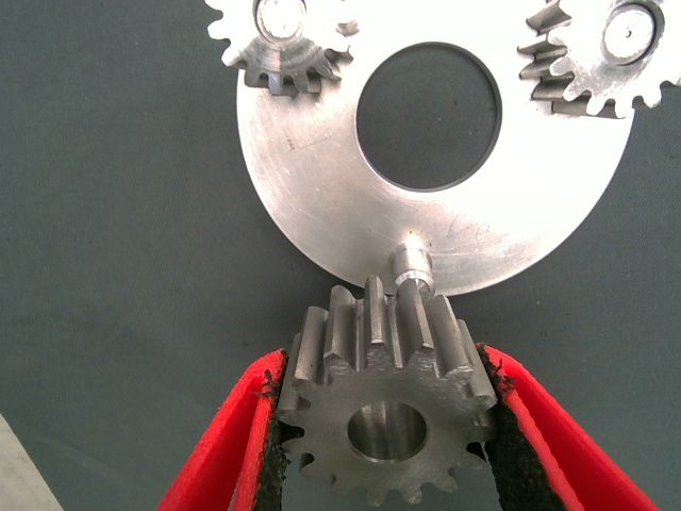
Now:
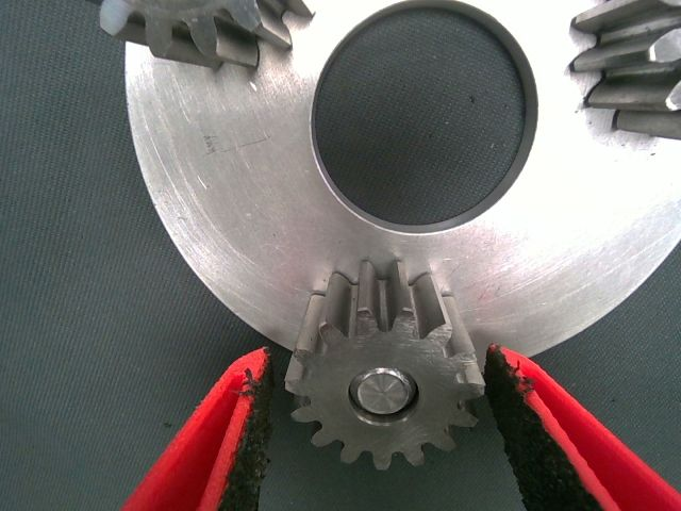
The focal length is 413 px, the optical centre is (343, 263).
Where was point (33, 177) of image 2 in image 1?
[163, 165]
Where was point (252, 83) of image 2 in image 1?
[317, 103]
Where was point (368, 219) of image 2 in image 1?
[391, 186]
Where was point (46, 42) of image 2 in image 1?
[178, 77]
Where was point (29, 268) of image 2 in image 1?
[156, 230]
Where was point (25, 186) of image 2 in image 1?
[157, 172]
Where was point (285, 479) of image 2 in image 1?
hidden
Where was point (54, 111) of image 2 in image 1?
[180, 121]
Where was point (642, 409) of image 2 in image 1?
[588, 318]
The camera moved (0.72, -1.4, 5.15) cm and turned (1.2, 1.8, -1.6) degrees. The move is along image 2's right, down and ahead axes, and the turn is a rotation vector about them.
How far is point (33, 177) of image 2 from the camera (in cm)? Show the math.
Same point in image 1: (163, 165)
Lens distortion: small
With the camera's turn undone = (163, 165) rotated by (-1.2, -1.8, 1.6) degrees = (151, 168)
Disparity in x = 151 − 33 = 118 px
Pixels from centre = 151 − 343 = -192 px
Depth = (focal length × move right − pixels from centre × move ahead) / disparity = (413 × 0.72 − (-192) × 5.15) / 118 = (297.36 − (-988.8)) / 118 = 1286.16 / 118 = 10.9 cm
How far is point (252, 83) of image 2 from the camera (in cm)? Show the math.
Same point in image 1: (317, 103)
Lens distortion: small
With the camera's turn undone = (317, 103) rotated by (-1.2, -1.8, 1.6) degrees = (309, 112)
Disparity in x = 309 − 252 = 57 px
Pixels from centre = 309 − 343 = -34 px
Depth = (focal length × move right − pixels from centre × move ahead) / disparity = (413 × 0.72 − (-34) × 5.15) / 57 = (297.36 − (-175.1)) / 57 = 472.46 / 57 = 8.3 cm
